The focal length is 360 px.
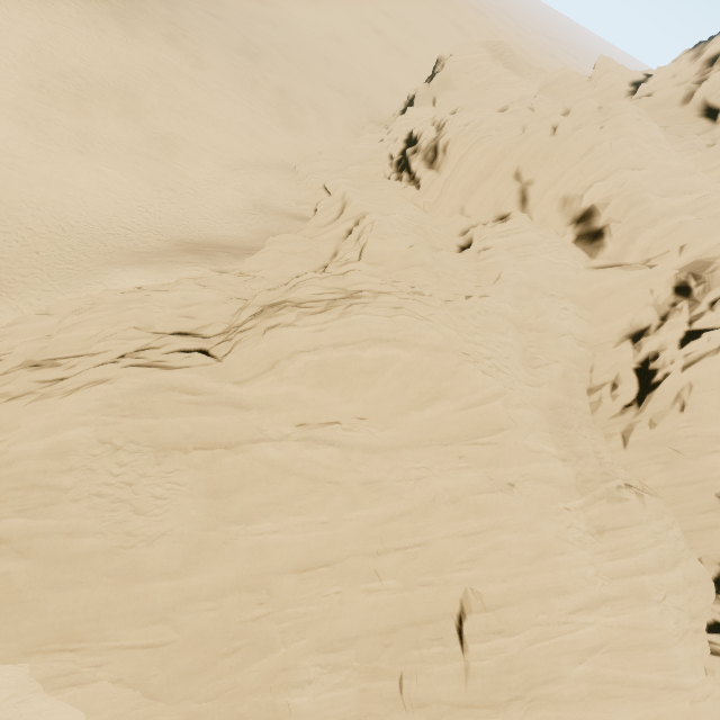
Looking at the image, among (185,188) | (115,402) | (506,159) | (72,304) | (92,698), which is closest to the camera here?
(115,402)

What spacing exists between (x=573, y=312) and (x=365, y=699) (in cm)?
2146

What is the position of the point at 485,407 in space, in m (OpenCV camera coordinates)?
(4.86, 1.85, 13.95)

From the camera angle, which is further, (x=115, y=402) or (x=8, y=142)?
(x=8, y=142)

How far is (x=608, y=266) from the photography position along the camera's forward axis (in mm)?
22734

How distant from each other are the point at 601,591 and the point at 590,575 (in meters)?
0.84

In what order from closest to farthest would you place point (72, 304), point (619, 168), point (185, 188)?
point (619, 168)
point (72, 304)
point (185, 188)

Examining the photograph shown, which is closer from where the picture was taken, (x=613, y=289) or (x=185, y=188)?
(x=613, y=289)

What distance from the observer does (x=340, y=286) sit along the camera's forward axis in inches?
639

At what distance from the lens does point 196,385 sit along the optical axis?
1267 centimetres

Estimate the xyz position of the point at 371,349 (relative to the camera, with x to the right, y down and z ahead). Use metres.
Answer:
(0.41, -0.37, 12.60)

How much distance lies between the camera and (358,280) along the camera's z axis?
16.2 meters

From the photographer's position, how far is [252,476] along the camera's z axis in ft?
41.8

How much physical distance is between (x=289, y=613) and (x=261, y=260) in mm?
17380

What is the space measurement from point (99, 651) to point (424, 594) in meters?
11.6

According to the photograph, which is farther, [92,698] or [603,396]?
[603,396]

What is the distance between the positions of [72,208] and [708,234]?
40.2m

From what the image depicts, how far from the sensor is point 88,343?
15.7 meters

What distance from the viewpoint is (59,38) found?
96.8 ft

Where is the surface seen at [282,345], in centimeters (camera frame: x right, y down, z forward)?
(-266, -49, 1245)

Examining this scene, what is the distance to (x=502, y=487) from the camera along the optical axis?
545 inches

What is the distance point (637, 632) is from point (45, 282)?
114 ft

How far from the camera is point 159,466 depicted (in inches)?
464
